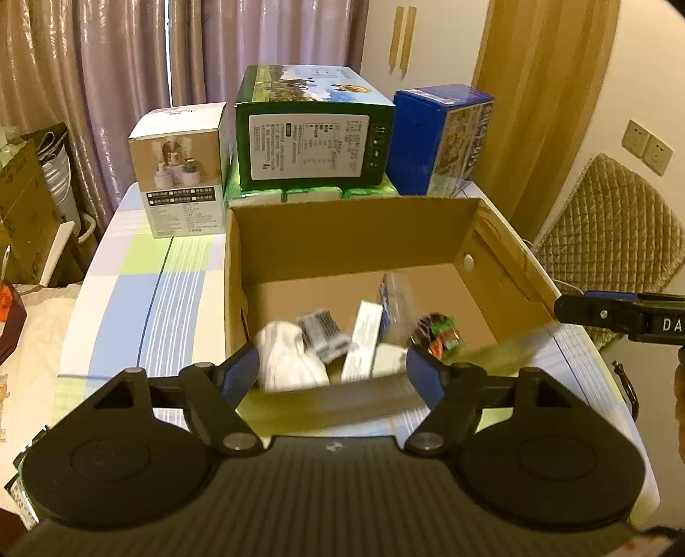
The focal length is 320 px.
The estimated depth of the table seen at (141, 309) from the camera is 0.38 m.
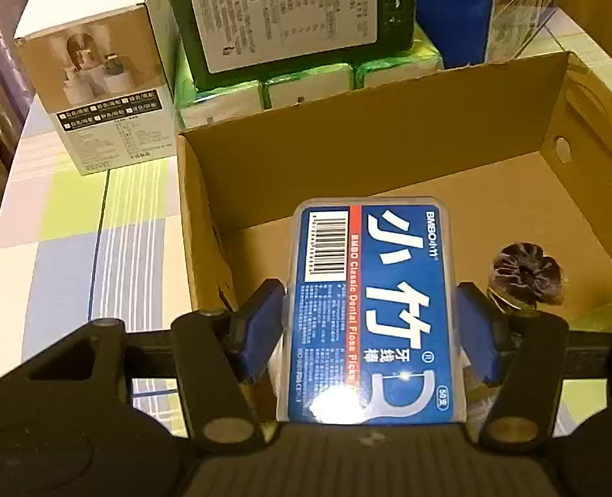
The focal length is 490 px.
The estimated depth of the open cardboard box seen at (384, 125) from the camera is 0.37 m.
